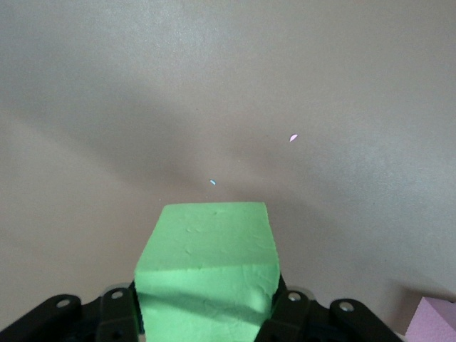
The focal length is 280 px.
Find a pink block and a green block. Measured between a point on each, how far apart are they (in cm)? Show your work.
Pink block: pixel (432, 323), depth ≈ 29.3 cm
Green block: pixel (208, 272), depth ≈ 11.1 cm
Gap across the image ≈ 25.5 cm
Depth gap = 29.3 - 11.1 = 18.2 cm
Straight-line distance = √(gap across the image² + depth gap²) = √(25.5² + 18.2²) = 31.3 cm
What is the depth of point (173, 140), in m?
0.28
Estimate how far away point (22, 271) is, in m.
0.33
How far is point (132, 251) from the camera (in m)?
0.31
